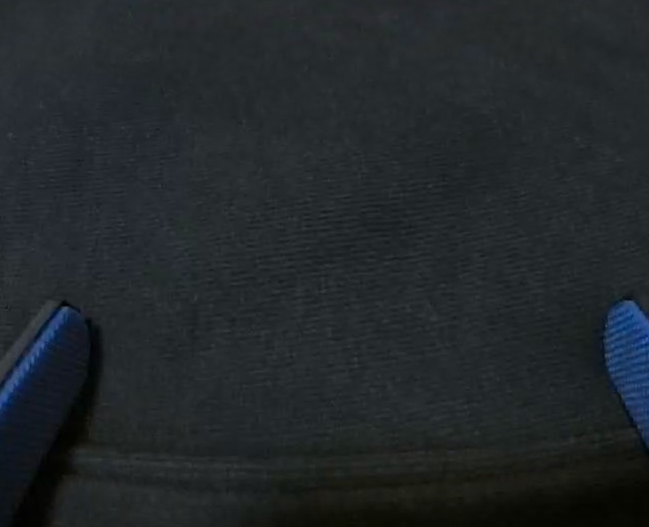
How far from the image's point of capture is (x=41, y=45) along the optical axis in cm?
15.5

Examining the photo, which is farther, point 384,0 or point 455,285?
point 384,0

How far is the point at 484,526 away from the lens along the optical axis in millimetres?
94

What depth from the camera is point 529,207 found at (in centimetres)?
12.5

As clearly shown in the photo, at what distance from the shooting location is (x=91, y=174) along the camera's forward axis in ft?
0.437

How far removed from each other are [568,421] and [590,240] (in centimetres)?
3.9

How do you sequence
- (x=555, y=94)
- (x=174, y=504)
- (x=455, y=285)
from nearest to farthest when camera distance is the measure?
(x=174, y=504), (x=455, y=285), (x=555, y=94)

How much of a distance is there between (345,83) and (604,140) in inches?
2.50

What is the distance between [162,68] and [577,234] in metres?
0.107

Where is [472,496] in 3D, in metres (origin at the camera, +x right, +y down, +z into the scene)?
(0.024, 0.040, 0.097)

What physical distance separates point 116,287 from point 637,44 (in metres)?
0.147

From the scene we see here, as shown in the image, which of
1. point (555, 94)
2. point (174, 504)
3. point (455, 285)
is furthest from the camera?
point (555, 94)

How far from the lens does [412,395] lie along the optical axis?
108 millimetres

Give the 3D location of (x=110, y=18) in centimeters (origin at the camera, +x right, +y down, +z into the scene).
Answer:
(-6.2, -6.7, 15.9)

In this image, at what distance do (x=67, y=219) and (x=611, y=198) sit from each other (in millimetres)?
118

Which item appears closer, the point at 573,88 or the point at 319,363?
the point at 319,363

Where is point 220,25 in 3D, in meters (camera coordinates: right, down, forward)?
(-0.028, -0.063, 0.156)

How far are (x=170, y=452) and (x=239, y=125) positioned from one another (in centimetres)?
7.4

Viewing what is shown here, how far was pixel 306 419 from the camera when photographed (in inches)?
4.18

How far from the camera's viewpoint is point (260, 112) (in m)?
0.141

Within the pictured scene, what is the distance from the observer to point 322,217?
0.412ft

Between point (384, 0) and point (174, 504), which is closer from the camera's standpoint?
point (174, 504)

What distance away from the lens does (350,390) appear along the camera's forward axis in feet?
0.356
